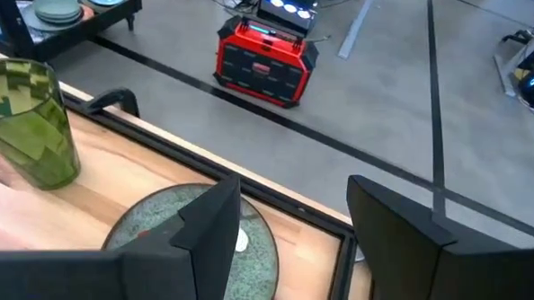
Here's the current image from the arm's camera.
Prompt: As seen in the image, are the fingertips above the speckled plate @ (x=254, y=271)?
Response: yes

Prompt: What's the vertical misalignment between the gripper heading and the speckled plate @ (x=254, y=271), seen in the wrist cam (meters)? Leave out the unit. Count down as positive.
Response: +0.235

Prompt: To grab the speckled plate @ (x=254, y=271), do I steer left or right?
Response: left

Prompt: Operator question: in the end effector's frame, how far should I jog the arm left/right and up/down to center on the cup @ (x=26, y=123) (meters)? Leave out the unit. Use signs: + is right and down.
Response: (-0.255, +0.032)

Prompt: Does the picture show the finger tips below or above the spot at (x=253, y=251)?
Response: above

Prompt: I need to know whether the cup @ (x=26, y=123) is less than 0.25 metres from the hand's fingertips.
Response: no

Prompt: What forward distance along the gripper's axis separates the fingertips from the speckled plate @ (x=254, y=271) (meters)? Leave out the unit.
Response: 0.193

